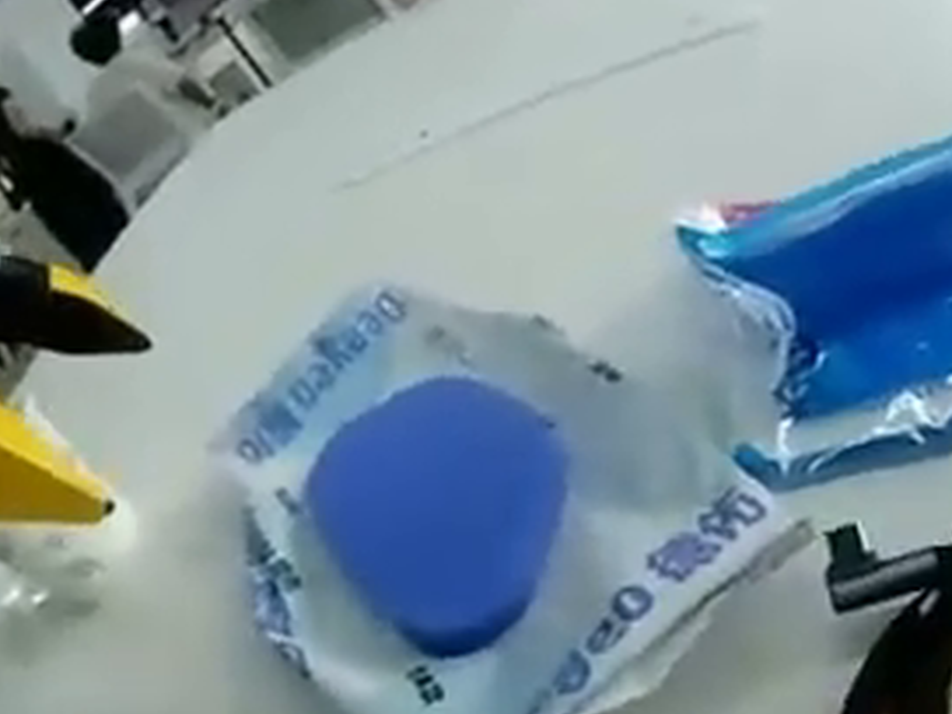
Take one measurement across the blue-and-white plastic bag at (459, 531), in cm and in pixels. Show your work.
True size ≈ 12.2 cm
Endpoints: (309, 676), (620, 378)
Size in pixels = √((620 - 309)² + (676 - 378)²) = 431 px
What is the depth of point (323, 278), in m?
0.39
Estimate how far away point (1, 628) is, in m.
0.34
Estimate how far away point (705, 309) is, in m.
0.23
